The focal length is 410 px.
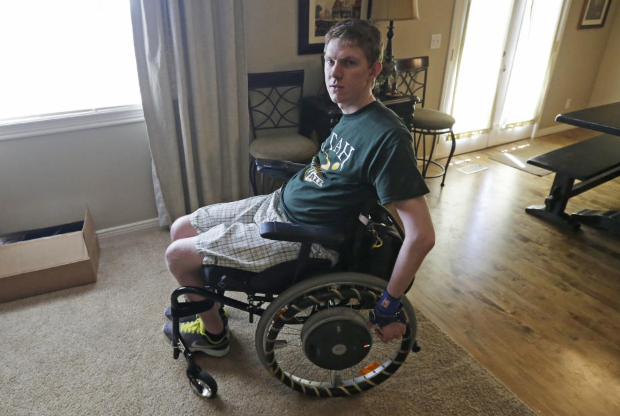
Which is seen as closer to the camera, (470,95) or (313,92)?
(313,92)

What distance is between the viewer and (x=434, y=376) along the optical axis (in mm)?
1607

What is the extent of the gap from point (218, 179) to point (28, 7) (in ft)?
4.04

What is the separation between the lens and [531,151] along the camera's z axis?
3919 mm

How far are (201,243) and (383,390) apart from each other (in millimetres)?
870

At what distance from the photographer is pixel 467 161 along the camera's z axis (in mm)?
3696

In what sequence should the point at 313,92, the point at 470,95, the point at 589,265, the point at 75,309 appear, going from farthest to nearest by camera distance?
the point at 470,95 → the point at 313,92 → the point at 589,265 → the point at 75,309

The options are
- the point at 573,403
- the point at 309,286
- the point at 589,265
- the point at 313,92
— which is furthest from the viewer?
the point at 313,92

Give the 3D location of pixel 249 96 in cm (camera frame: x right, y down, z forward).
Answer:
(-37, -69, 257)

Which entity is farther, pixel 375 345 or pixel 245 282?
pixel 375 345

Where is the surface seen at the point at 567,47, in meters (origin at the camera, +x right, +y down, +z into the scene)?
(2.46, -1.53, 3.96)

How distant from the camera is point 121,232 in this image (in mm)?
2509

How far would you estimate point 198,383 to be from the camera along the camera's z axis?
1.50m

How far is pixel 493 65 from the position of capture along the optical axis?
11.7 feet

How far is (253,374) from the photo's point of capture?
161cm

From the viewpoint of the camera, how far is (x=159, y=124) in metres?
2.27

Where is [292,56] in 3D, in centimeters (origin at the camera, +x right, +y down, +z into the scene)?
(-11, -95, 259)

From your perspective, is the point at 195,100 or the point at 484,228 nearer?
the point at 195,100

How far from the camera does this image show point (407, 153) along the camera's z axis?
3.64 ft

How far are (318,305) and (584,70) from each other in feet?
14.4

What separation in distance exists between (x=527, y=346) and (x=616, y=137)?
6.80ft

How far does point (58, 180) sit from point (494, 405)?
7.67 feet

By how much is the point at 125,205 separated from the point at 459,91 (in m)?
2.75
